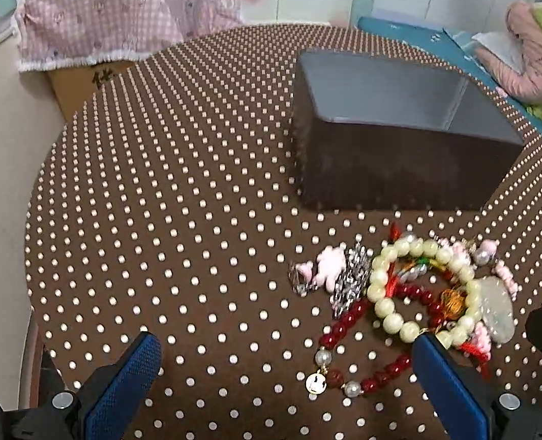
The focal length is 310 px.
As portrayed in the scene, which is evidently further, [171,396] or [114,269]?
[114,269]

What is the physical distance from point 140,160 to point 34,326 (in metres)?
0.925

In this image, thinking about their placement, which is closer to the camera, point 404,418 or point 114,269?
point 404,418

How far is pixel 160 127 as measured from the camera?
24.8 cm

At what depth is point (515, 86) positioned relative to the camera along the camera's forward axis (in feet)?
3.012

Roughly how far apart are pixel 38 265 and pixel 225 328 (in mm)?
138

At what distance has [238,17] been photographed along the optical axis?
1.131 m

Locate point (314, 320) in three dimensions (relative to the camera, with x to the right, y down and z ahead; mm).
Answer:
(22, 50, 150)

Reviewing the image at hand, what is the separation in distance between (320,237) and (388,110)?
0.437ft

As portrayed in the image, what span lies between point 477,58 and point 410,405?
1.654 m

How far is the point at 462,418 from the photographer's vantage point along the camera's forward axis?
0.060 m

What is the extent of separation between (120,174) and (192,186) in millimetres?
63

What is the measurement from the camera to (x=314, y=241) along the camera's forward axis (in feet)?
0.594

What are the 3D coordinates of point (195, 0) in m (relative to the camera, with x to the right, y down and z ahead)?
(-0.299, -0.853, 0.963)

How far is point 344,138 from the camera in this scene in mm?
148

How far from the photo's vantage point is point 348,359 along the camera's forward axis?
13.7 cm

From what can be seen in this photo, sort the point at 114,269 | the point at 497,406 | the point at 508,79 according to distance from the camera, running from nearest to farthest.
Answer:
the point at 497,406 → the point at 114,269 → the point at 508,79

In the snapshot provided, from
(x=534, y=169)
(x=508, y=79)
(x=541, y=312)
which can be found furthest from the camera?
(x=508, y=79)

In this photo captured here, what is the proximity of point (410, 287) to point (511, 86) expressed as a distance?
4.474ft

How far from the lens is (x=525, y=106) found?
0.926 meters

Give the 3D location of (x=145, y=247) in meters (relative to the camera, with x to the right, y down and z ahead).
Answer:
(-0.075, 0.015, 0.175)

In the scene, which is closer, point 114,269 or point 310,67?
point 114,269

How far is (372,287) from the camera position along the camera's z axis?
0.480 feet
